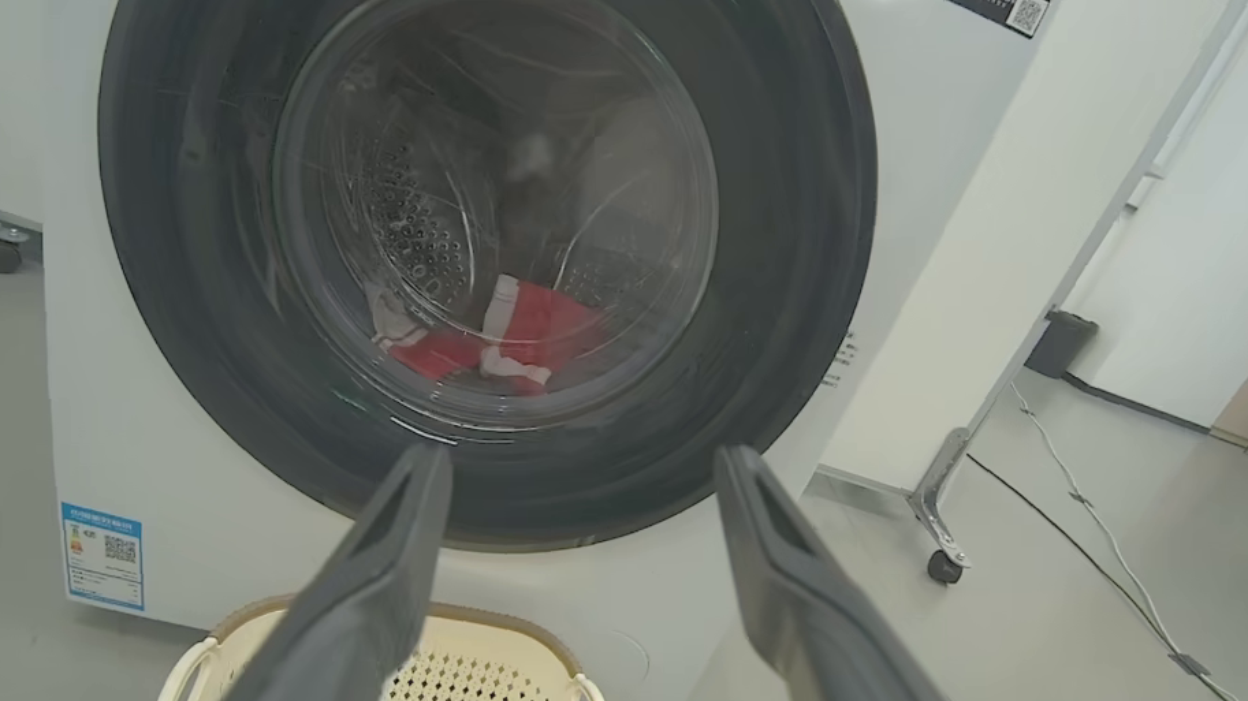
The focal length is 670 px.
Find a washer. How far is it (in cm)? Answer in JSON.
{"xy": [518, 138], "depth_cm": 46.3}
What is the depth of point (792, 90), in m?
0.373
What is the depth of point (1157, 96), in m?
0.902
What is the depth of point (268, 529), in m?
0.537
